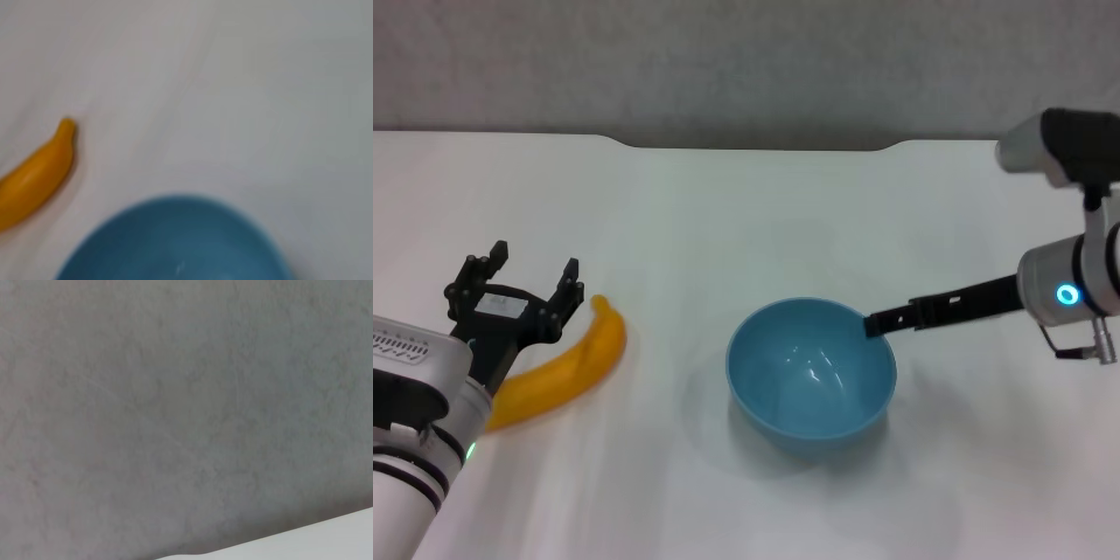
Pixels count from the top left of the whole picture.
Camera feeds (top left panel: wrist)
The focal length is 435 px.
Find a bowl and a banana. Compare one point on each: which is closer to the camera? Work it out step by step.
Bowl: at (173, 240), depth ≈ 27.6 cm
Banana: at (29, 179), depth ≈ 35.1 cm
Depths: 27.6 < 35.1
Answer: bowl
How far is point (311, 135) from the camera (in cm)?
32.1
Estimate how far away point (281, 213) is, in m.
0.294
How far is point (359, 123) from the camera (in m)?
0.314
